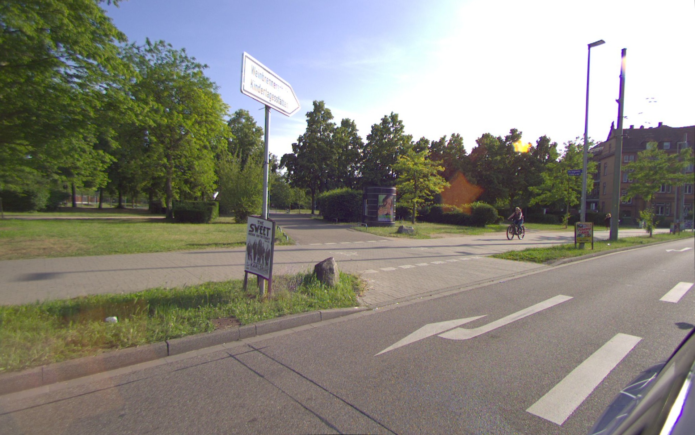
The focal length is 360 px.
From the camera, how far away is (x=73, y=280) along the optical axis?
5.88m

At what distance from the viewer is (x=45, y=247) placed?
9289 millimetres

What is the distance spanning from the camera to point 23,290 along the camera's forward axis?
17.3 feet

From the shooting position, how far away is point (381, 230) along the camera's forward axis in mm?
19932

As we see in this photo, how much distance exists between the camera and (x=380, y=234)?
17372 millimetres

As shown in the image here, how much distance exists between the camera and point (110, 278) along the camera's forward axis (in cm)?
615

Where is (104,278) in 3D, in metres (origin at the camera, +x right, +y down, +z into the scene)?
(-4.05, 1.07, 6.10)

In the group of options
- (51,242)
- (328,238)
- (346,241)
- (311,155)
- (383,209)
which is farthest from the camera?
(311,155)

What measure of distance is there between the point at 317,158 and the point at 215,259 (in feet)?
125

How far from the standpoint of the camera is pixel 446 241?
15.5 m

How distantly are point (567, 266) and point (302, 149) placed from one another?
37.2m

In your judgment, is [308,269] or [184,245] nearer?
[308,269]

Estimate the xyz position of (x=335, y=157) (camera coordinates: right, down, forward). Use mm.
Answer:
(-978, -6755, 45426)

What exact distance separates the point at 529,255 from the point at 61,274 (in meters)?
13.0

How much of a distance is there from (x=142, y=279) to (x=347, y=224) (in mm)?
20477

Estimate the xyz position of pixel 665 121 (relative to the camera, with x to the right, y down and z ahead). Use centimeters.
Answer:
(5926, -1623, 6595)

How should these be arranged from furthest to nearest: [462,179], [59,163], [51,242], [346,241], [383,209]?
[462,179]
[383,209]
[346,241]
[51,242]
[59,163]

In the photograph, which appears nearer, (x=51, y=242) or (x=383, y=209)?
(x=51, y=242)

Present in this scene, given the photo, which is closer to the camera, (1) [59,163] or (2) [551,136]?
(1) [59,163]

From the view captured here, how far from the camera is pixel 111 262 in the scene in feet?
24.7

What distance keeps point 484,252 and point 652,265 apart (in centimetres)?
483

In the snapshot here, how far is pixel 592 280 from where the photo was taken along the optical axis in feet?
27.3

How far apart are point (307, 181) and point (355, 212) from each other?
2389 cm
